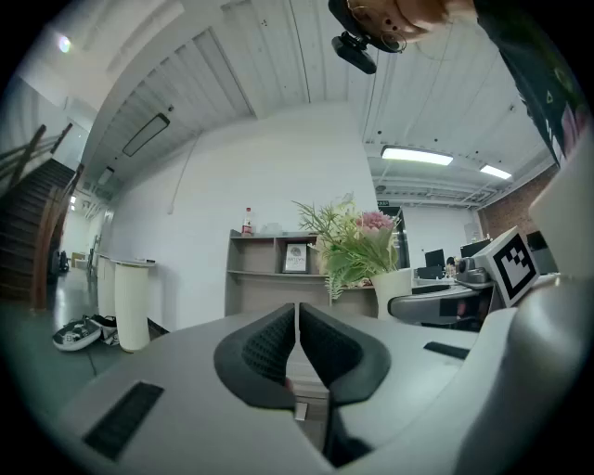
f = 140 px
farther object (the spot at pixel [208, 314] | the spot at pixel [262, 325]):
the spot at pixel [208, 314]
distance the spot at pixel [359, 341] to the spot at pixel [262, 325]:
0.05 meters
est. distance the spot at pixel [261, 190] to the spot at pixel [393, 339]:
0.52 meters
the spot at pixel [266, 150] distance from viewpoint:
0.52 meters
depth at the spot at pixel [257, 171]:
0.50 meters
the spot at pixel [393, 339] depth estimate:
0.05 meters
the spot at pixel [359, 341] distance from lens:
0.05 meters
